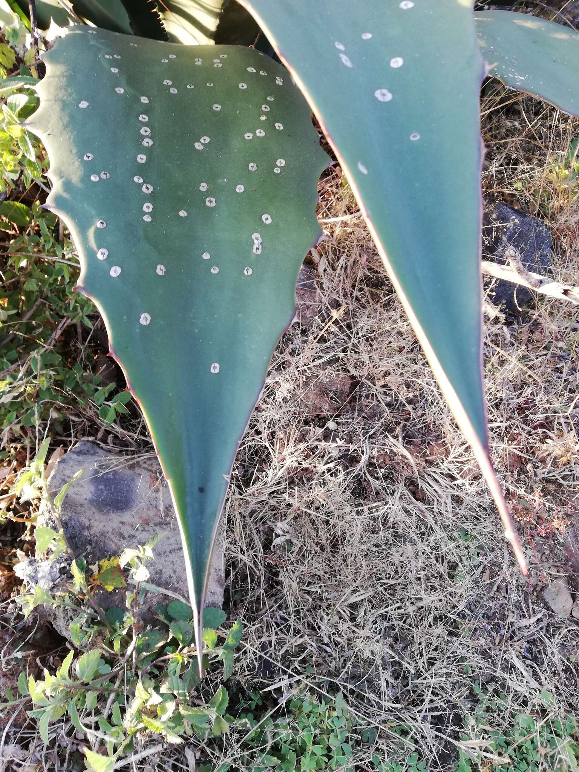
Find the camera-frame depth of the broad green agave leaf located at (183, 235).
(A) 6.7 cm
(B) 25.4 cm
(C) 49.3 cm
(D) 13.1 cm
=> C
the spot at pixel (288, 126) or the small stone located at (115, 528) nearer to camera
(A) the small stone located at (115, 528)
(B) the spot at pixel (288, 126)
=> B
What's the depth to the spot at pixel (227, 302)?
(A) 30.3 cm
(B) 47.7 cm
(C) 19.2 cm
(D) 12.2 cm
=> B
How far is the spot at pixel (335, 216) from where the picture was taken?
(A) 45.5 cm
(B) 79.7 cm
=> B
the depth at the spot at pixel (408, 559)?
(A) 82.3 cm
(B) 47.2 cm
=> A
